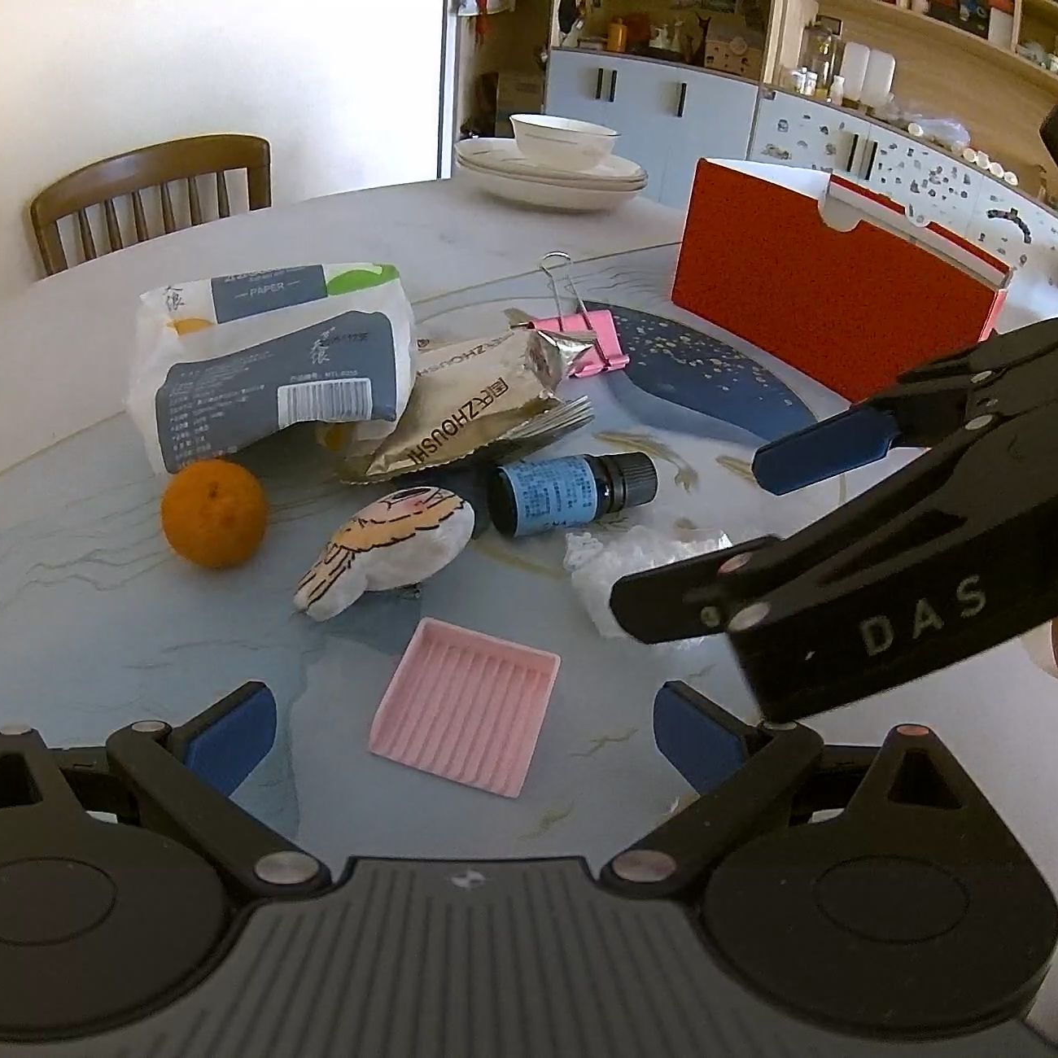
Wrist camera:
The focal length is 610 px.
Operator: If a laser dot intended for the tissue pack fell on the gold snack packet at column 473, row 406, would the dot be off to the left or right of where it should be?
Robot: Right.
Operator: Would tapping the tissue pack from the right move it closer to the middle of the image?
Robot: No.
